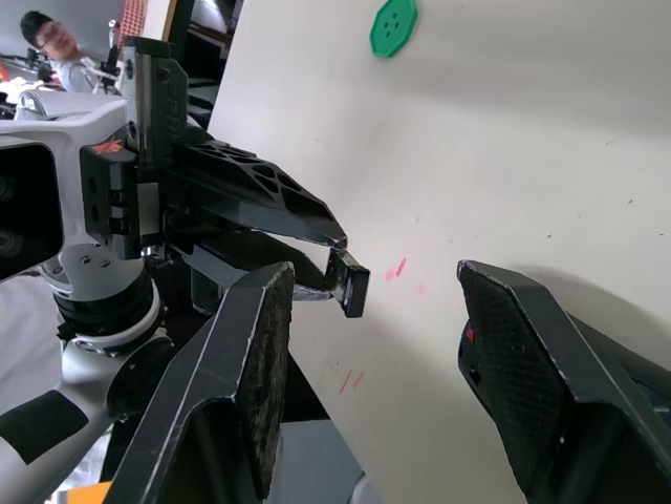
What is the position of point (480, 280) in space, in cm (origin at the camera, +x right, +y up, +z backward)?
(3.2, -0.6, -8.8)

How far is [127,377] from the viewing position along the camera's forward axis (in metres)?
0.307

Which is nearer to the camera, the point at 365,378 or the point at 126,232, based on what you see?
the point at 126,232

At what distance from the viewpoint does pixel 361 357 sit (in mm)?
277

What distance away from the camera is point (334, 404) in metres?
0.295

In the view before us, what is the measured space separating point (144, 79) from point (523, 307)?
0.127 meters

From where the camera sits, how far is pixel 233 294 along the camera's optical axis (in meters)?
0.074

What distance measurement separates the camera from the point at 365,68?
0.995 feet

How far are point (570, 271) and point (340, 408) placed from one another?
0.602 ft

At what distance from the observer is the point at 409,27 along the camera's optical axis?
0.266 meters

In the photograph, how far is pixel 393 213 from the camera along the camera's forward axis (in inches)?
10.38

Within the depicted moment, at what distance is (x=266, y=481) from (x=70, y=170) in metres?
0.130

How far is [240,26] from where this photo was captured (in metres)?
0.539

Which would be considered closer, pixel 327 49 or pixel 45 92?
pixel 45 92

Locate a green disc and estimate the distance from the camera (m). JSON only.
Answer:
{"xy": [393, 25], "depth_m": 0.279}

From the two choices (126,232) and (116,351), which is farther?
(116,351)

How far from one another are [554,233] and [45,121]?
0.208m

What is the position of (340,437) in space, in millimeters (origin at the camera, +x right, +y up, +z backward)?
(5, -132, -288)
